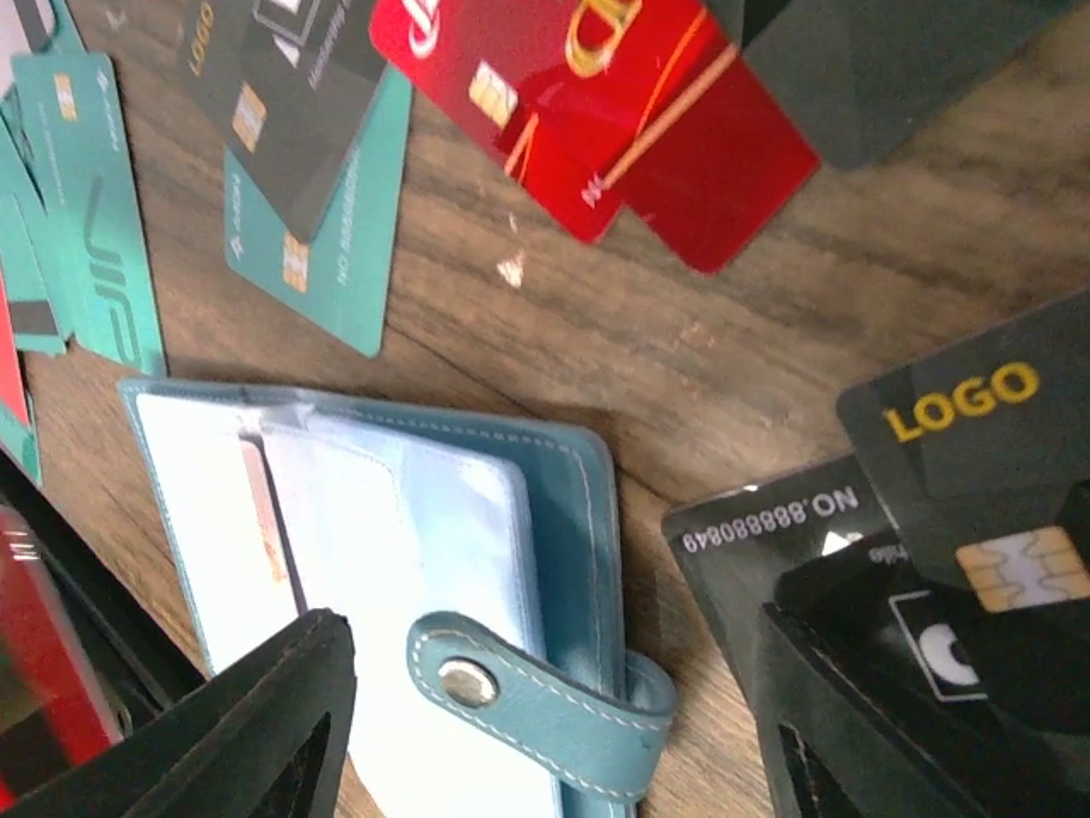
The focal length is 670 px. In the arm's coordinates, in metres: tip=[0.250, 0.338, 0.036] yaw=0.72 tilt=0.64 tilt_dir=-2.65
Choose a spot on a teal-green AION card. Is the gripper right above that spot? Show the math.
Teal-green AION card: pixel (74, 126)
Spot straight below the gripper: (613, 596)
Offset right in the picture ≈ -0.171 m
Offset up in the picture ≈ 0.082 m
Picture right, in the arm's axes = (cos(yaw), sin(yaw)) = (cos(0.72), sin(0.72)) = (0.752, 0.659)
Picture up, in the arm's axes = (-sin(yaw), cos(yaw)) = (-0.659, 0.752)
Move = offset right × picture right + offset up × picture up = -0.171 × (0.752, 0.659) + 0.082 × (-0.659, 0.752) = (-0.183, -0.051) m
Target = tip + move = (0.250, 0.338) + (-0.183, -0.051) = (0.067, 0.287) m
Length of the move = √((-0.183)² + (-0.051)²) = 0.190 m
Lined up (within 0.02 m)? 0.190 ≥ 0.02, so no
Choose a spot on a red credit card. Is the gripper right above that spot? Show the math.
Red credit card: pixel (649, 94)
Spot straight below the gripper: (613, 596)
Offset right in the picture ≈ 0.003 m
Offset up in the picture ≈ 0.075 m
Picture right, in the arm's axes = (cos(yaw), sin(yaw)) = (cos(0.72), sin(0.72)) = (0.752, 0.659)
Picture up, in the arm's axes = (-sin(yaw), cos(yaw)) = (-0.659, 0.752)
Move = offset right × picture right + offset up × picture up = 0.003 × (0.752, 0.659) + 0.075 × (-0.659, 0.752) = (-0.047, 0.058) m
Target = tip + move = (0.250, 0.338) + (-0.047, 0.058) = (0.203, 0.396) m
Length of the move = √((-0.047)² + 0.058²) = 0.075 m
Lined up (within 0.02 m)? 0.075 ≥ 0.02, so no
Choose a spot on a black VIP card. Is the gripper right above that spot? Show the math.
Black VIP card: pixel (285, 72)
Spot straight below the gripper: (613, 596)
Offset right in the picture ≈ -0.074 m
Offset up in the picture ≈ 0.085 m
Picture right, in the arm's axes = (cos(yaw), sin(yaw)) = (cos(0.72), sin(0.72)) = (0.752, 0.659)
Picture up, in the arm's axes = (-sin(yaw), cos(yaw)) = (-0.659, 0.752)
Move = offset right × picture right + offset up × picture up = -0.074 × (0.752, 0.659) + 0.085 × (-0.659, 0.752) = (-0.112, 0.015) m
Target = tip + move = (0.250, 0.338) + (-0.112, 0.015) = (0.138, 0.353) m
Length of the move = √((-0.112)² + 0.015²) = 0.113 m
Lined up (within 0.02 m)? 0.113 ≥ 0.02, so no
